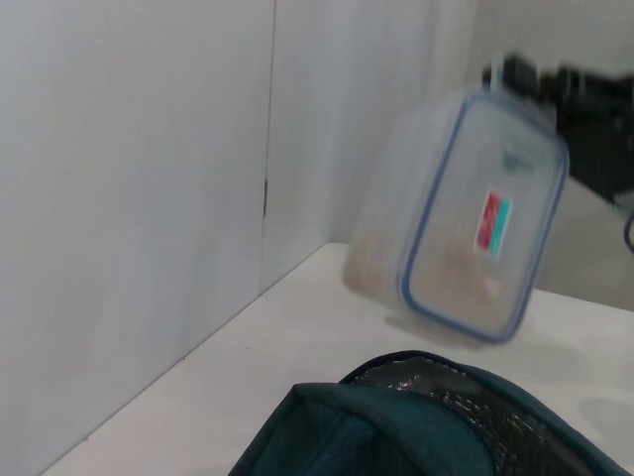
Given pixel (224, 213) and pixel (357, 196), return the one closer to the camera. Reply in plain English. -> I'd say pixel (224, 213).
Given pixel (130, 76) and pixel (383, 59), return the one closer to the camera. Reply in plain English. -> I'd say pixel (130, 76).
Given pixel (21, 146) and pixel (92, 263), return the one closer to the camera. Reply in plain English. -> I'd say pixel (21, 146).
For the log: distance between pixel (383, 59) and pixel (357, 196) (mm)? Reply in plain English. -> The distance is about 215 mm.
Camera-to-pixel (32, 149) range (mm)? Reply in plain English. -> 364 mm or so.
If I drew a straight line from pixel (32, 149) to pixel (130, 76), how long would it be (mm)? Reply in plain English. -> They're about 95 mm apart.
